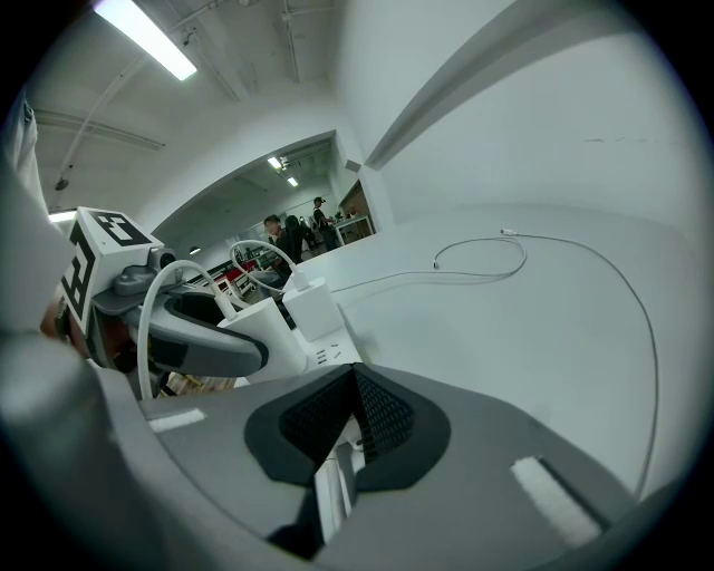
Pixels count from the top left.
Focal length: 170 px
Prompt: How far away does the spot at (434, 282) sit from the point where this was shot (inches)? Leave out the unit.
Response: 9.7

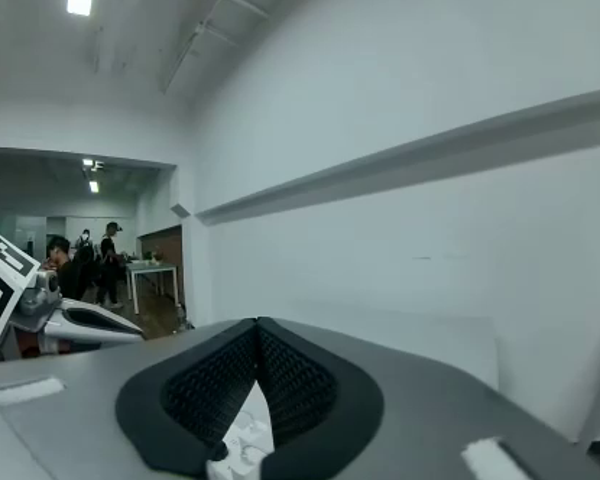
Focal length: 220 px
Prompt: How far away does the spot at (421, 266) sit from the point where this was shot (inches)? Leave out the unit.
Response: 39.1

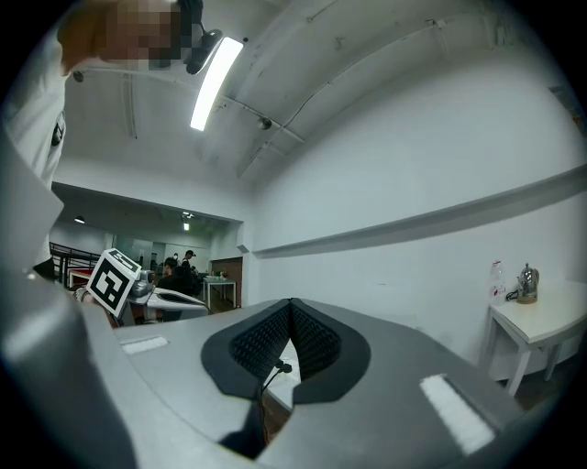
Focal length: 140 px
Prompt: How far away does the spot at (258, 154) sit from the point where this was shot (inches)? Leave out the unit.
Response: 89.7

